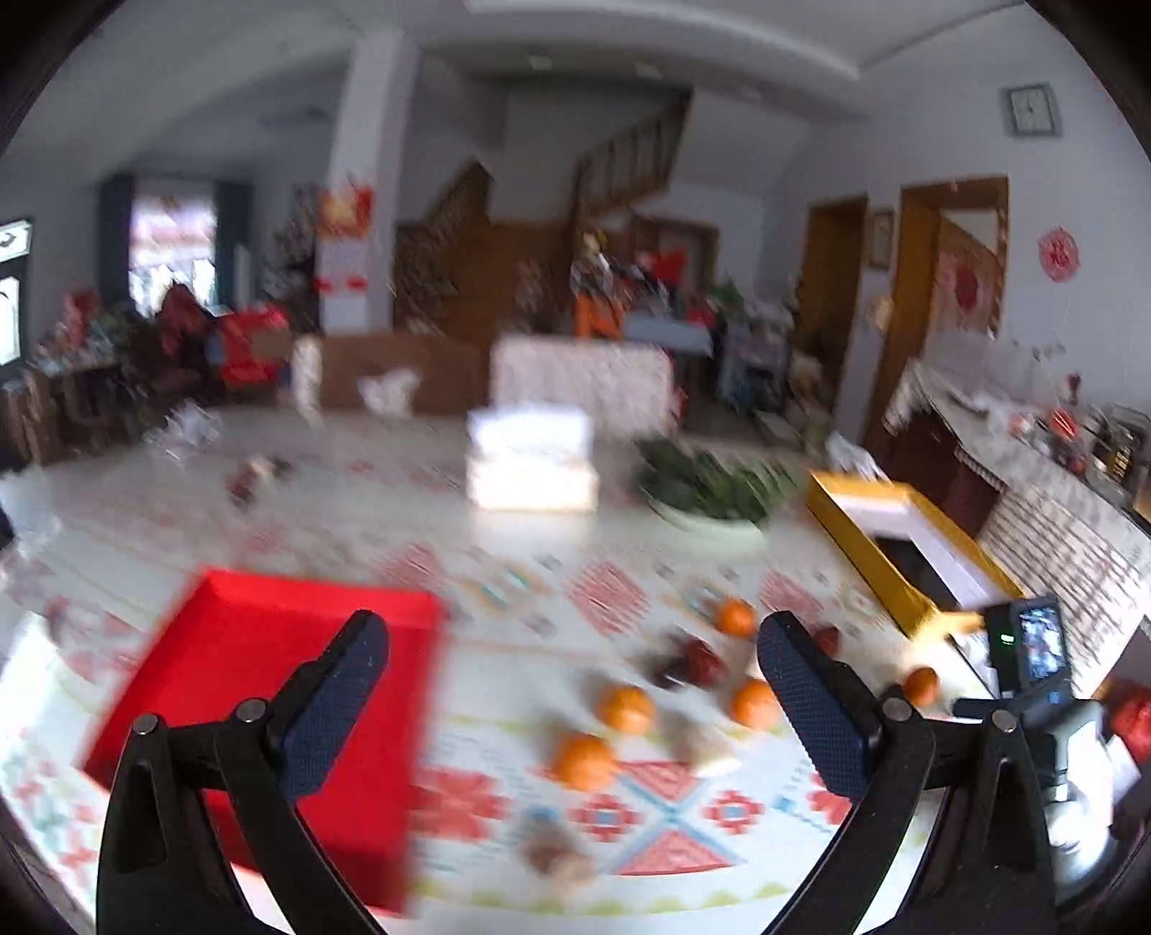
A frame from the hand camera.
> How does the red tray at [242, 634] compare with the tissue box at [509, 482] in distance from the camera? Answer farther or closer.
closer
> Looking at the gripper camera image, is the tissue box at [509, 482] narrower than 5.5 inches? (Y/N)
Y
> Which direction, right or left, would a robot push the red tray at [242, 634] to get it to the tissue box at [509, 482]?
right
> In the image, should the tissue box at [509, 482] move up or down to reach the red tray at [242, 634]?
down
